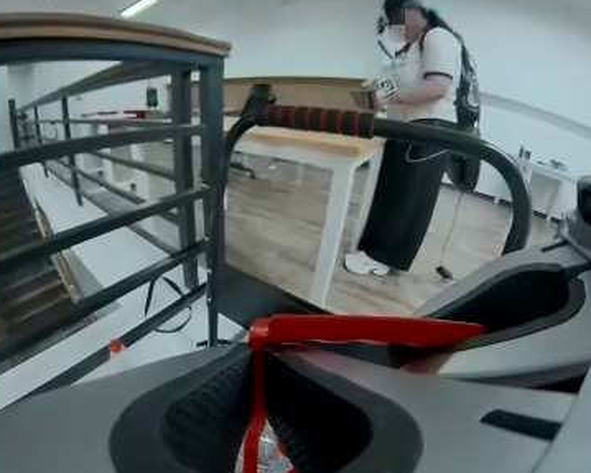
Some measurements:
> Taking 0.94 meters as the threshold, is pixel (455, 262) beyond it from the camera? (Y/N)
Y.
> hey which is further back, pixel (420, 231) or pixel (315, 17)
Pixel (315, 17).
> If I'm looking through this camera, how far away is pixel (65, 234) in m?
0.4 meters.
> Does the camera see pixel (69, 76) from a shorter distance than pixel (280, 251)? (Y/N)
N.
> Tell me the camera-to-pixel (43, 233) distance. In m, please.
2.9 meters.
